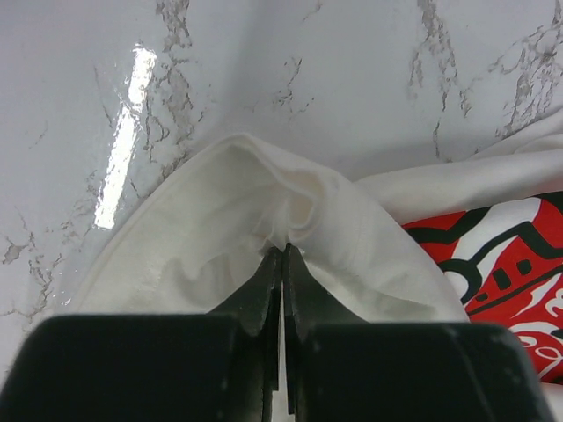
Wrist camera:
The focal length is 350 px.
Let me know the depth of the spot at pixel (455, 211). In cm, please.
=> 15.4 cm
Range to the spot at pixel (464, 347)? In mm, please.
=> 32 mm
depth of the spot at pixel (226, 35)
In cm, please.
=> 12.3 cm
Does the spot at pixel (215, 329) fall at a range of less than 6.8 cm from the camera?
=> yep
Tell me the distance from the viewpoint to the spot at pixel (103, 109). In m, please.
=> 0.126 m
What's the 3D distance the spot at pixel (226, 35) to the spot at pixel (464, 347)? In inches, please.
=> 4.9 in
